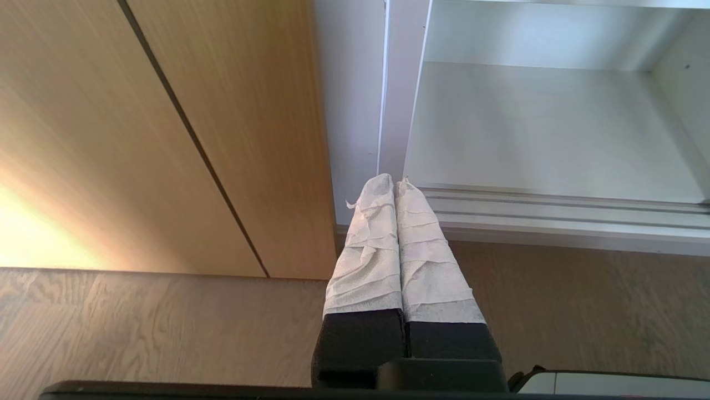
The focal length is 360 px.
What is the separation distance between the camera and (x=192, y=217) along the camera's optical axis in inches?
23.11

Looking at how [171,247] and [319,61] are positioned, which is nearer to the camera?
[319,61]

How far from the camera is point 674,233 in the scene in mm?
810

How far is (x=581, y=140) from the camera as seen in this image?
959 mm

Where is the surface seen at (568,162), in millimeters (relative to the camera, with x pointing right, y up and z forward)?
(542, 106, 918)

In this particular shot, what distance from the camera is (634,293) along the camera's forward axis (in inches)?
31.79

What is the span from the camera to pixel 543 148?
94.4 centimetres

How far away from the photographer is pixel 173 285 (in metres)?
0.80

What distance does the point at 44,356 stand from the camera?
737 millimetres

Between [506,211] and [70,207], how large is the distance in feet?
2.77

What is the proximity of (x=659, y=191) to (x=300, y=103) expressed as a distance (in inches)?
36.70

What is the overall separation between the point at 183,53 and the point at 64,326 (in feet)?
2.44

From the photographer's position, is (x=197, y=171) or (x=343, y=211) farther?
(x=343, y=211)

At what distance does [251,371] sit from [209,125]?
518 mm

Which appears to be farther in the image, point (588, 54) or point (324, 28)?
point (588, 54)

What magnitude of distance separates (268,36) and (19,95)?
290 millimetres

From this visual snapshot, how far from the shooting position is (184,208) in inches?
22.10

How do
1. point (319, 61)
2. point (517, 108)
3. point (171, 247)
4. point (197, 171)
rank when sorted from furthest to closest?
point (517, 108), point (171, 247), point (197, 171), point (319, 61)

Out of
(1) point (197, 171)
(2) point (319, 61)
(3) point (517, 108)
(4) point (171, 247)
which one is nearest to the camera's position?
(2) point (319, 61)

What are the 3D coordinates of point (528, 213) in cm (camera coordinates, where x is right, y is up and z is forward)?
(40.2, -2.2, 83.6)

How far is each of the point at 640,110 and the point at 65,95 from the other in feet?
4.24

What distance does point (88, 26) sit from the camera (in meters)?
0.32

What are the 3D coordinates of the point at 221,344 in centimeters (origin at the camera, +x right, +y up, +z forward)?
(-27.2, -28.7, 74.3)
